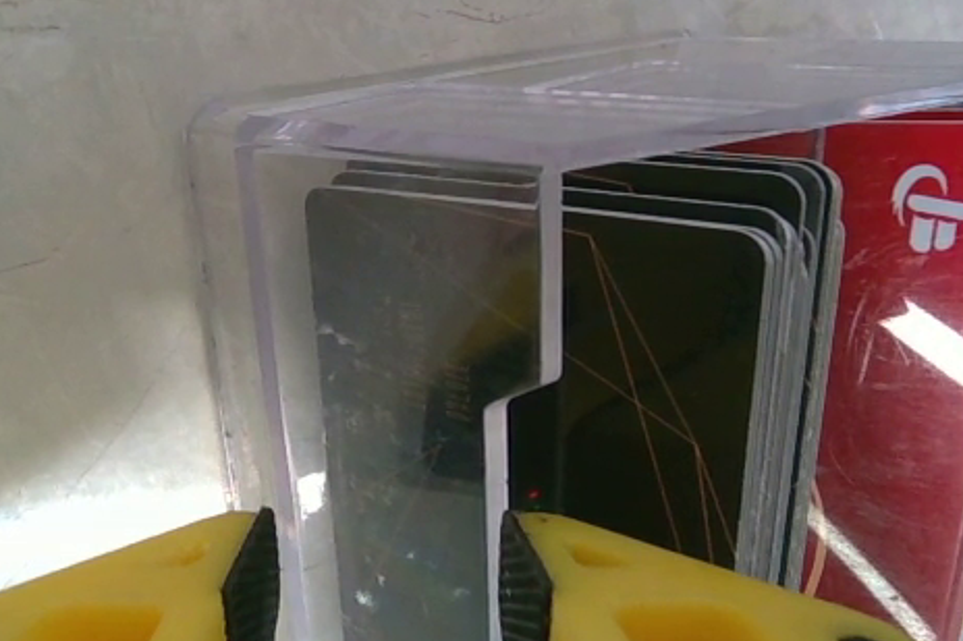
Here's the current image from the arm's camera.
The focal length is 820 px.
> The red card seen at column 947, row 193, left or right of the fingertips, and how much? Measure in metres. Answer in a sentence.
Measured sideways from the fingers, the position of the red card seen at column 947, row 193 is 0.064 metres to the right.
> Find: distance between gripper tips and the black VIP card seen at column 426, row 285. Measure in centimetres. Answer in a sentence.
Distance from the claw tips to the black VIP card seen at column 426, row 285 is estimated at 3.1 centimetres.
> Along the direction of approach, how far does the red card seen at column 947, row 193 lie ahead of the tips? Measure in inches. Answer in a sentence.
In the gripper's forward direction, the gap from the tips to the red card seen at column 947, row 193 measures 0.7 inches.
